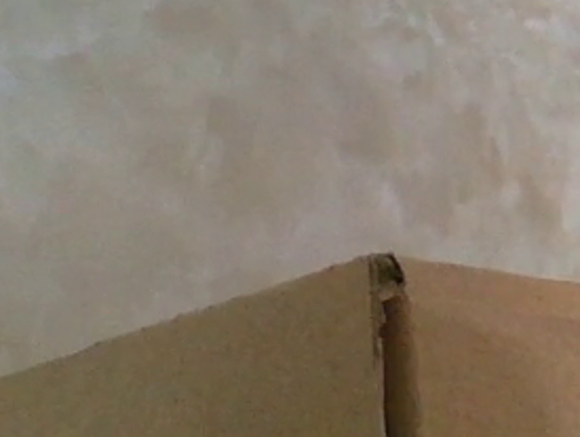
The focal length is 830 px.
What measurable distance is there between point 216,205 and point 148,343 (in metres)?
0.145

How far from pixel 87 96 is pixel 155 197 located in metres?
0.034

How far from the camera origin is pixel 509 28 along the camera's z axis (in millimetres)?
381

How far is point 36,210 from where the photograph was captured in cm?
22.1

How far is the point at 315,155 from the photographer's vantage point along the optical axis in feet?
0.945

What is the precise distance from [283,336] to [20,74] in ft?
0.509

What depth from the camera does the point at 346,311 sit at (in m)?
0.087

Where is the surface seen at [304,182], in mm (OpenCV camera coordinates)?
(5, -12, 283)

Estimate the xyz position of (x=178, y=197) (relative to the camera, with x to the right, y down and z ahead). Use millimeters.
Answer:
(-32, -6, 249)

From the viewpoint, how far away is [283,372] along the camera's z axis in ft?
0.305

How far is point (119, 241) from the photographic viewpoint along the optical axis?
23.5 cm

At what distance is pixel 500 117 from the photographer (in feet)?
1.203

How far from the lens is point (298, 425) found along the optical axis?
0.089 meters

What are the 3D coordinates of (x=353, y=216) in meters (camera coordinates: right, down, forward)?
(0.023, -0.001, 0.296)

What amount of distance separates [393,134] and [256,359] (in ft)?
0.750

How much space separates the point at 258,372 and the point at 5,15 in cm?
16.1

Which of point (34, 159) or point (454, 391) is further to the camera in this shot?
point (34, 159)

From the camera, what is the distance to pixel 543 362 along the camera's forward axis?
98mm

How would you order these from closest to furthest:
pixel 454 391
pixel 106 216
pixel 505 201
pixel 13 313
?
pixel 454 391
pixel 13 313
pixel 106 216
pixel 505 201

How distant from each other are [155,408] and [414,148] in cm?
23.0

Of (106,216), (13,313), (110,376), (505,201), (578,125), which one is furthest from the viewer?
(578,125)

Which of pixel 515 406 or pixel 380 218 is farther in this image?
pixel 380 218

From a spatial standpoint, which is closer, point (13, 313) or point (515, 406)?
point (515, 406)
